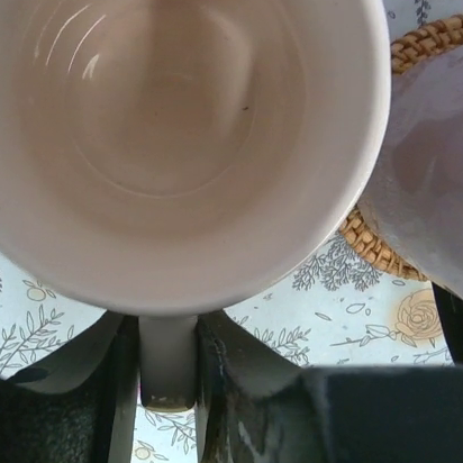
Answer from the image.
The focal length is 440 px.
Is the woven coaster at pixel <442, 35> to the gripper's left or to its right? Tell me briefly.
Right, judging by the image.
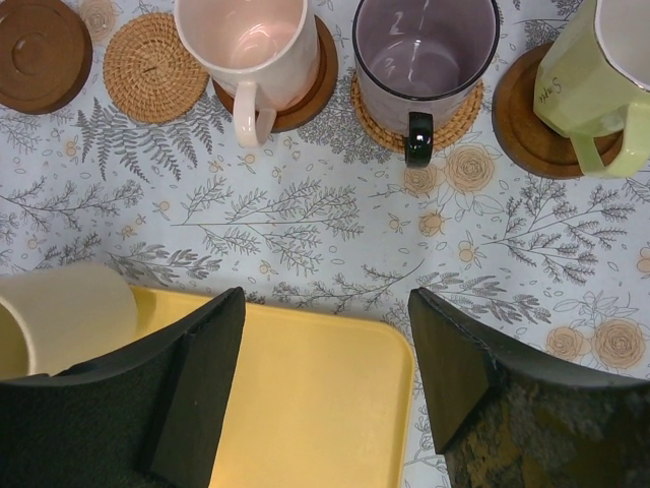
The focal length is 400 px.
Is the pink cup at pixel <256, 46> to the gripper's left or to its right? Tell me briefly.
Left, judging by the image.
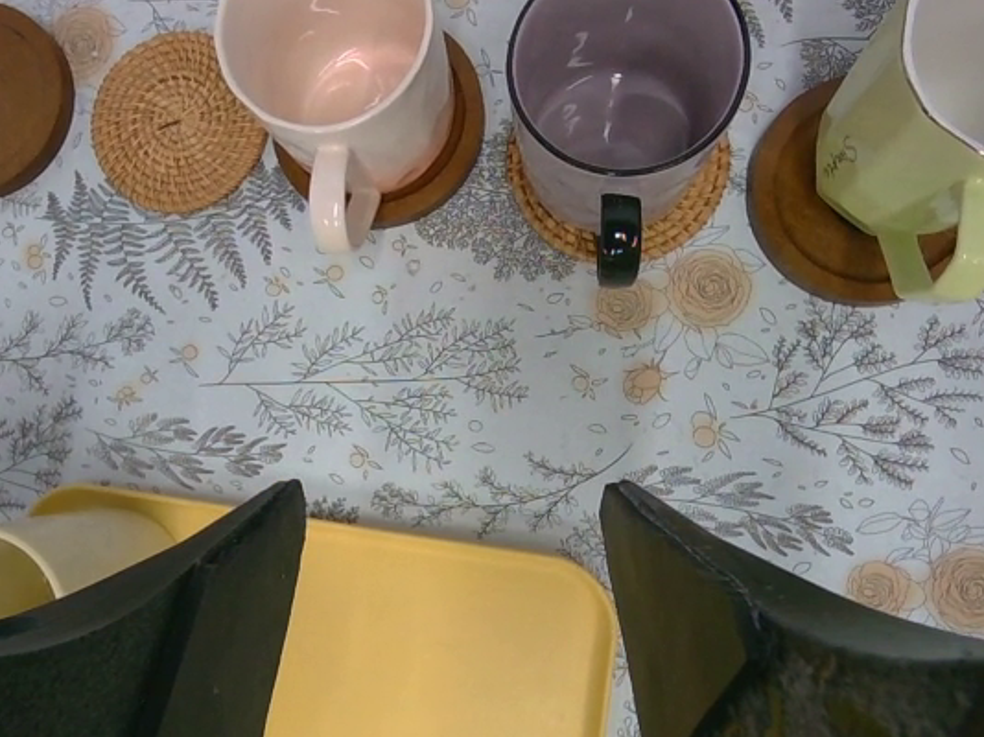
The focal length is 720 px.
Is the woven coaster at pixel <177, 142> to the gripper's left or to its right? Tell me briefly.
Left, judging by the image.
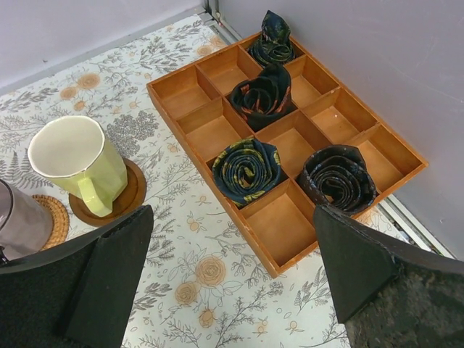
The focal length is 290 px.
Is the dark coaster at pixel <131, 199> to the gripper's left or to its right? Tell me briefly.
Left, judging by the image.
